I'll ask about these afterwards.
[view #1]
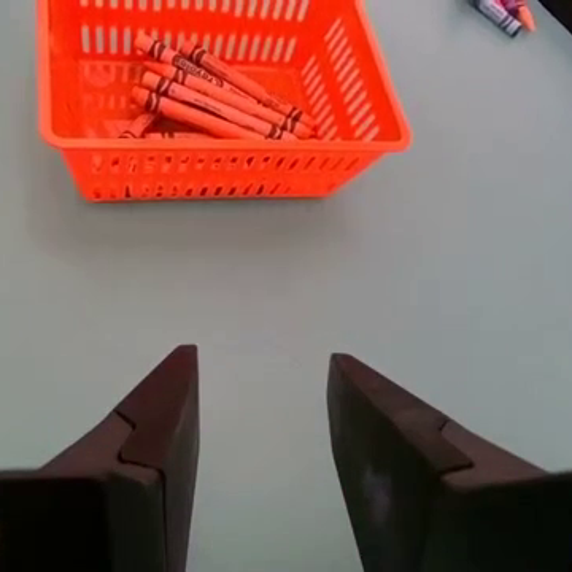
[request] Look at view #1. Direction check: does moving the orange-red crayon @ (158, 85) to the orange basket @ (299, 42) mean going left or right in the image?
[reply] right
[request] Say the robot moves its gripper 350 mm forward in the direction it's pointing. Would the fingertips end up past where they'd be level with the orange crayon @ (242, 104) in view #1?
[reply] yes
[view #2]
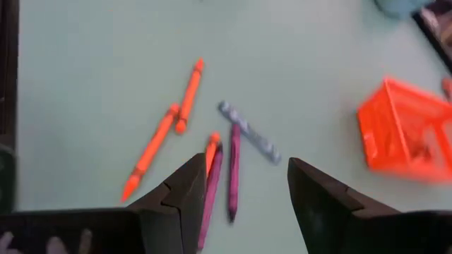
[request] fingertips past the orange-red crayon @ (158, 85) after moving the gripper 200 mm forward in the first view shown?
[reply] yes
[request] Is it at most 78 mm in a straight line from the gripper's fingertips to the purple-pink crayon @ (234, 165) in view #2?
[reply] no
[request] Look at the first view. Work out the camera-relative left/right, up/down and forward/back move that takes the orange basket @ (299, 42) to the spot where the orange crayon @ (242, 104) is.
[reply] left: 32 mm / down: 43 mm / back: 25 mm
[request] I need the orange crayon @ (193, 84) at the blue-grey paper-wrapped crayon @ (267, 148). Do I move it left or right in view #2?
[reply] right
